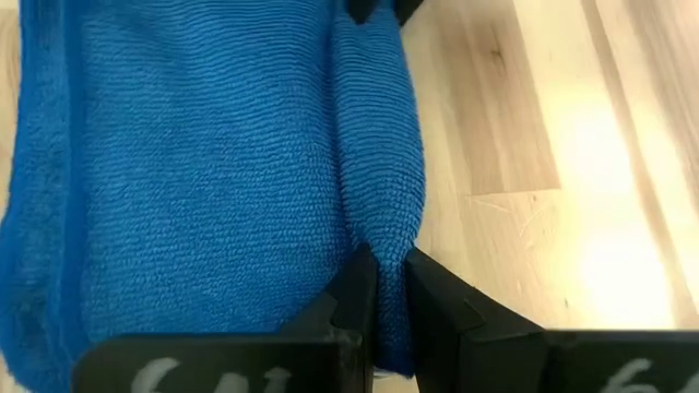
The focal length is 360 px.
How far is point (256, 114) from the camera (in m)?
0.12
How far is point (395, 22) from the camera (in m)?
0.12
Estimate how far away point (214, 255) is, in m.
0.10
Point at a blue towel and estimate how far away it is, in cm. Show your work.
Location: (216, 163)
Opposite edges: (11, 196), (424, 196)
Span in the image = 424 - 11 = 413 px
True span ≈ 11.8 cm
Distance from the camera = focal length · true span / span in the image = 360 · 11.8 / 413 = 10.3 cm
